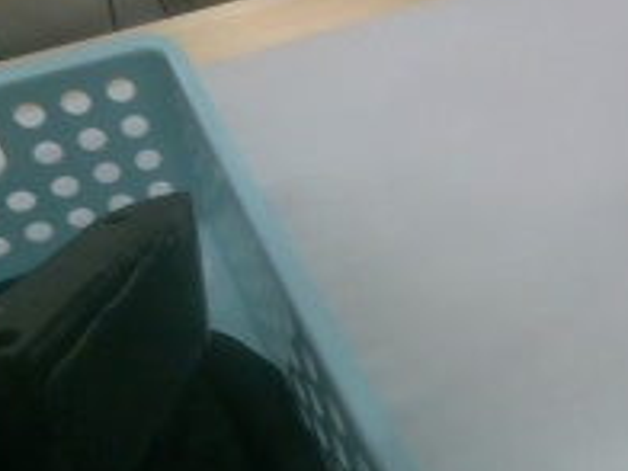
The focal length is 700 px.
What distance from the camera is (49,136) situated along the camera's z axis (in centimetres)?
25.7

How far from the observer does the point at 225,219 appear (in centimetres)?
23.7

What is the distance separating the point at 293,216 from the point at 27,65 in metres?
0.113

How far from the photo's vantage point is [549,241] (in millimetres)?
273

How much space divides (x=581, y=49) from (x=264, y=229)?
0.261 m

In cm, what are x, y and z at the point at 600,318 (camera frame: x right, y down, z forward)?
(10.5, 3.1, 24.6)

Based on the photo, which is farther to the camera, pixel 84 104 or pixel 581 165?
pixel 581 165

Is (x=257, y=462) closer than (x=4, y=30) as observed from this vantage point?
Yes

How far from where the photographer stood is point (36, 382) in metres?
0.067

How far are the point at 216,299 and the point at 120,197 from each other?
0.055 metres

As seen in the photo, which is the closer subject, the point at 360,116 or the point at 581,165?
the point at 581,165

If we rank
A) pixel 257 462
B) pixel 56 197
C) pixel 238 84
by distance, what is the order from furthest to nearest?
1. pixel 238 84
2. pixel 56 197
3. pixel 257 462

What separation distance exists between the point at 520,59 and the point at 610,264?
0.481 ft

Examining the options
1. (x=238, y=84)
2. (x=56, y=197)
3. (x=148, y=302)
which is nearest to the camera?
(x=148, y=302)

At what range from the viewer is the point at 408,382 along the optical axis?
24.0 cm

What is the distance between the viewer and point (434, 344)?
9.79 inches

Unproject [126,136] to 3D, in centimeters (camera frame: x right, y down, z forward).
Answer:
(-6.7, -3.7, 26.7)

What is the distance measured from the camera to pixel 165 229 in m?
0.089

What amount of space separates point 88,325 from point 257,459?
6.10 inches

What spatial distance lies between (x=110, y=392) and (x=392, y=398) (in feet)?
0.560

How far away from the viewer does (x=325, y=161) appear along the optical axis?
322mm

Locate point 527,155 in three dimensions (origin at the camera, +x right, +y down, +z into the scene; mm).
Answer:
(98, -37, 309)

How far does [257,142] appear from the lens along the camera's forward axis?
1.106 ft
